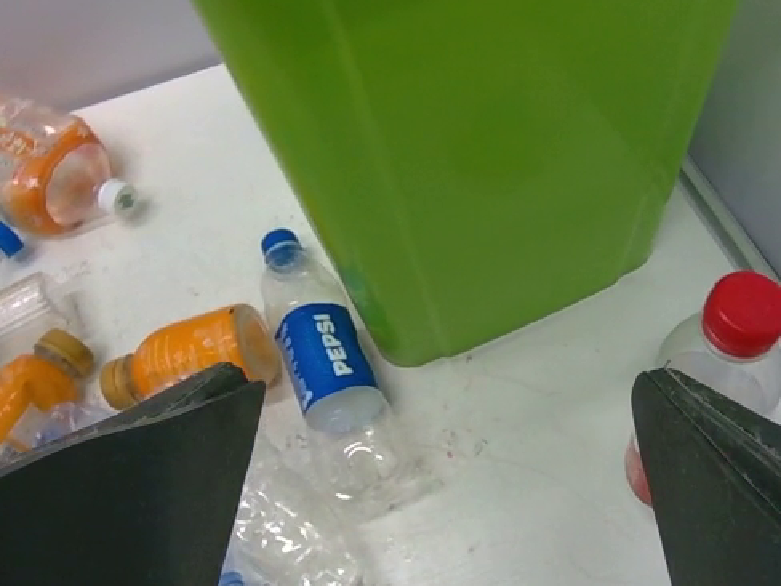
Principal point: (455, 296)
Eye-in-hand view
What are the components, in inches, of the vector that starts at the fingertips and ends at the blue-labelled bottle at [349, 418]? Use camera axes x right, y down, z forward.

-2.6, 2.4, 11.8

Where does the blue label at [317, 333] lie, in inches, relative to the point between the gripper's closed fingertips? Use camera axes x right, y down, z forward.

-3.6, 0.3, 13.0

